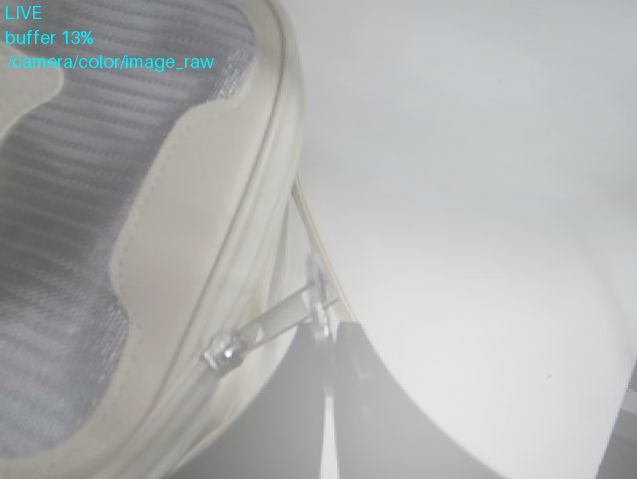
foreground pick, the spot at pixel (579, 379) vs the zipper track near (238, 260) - the zipper track near (238, 260)
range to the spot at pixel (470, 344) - 26.6 centimetres
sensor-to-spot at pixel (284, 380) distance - 8.8 centimetres
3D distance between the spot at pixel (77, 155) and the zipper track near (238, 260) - 6.1 centimetres
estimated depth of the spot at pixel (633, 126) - 31.9 centimetres
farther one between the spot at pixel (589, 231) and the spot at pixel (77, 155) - the spot at pixel (589, 231)
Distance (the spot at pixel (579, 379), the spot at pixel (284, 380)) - 22.9 centimetres
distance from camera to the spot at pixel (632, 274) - 28.1 centimetres
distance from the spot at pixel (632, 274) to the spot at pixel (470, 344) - 10.5 centimetres
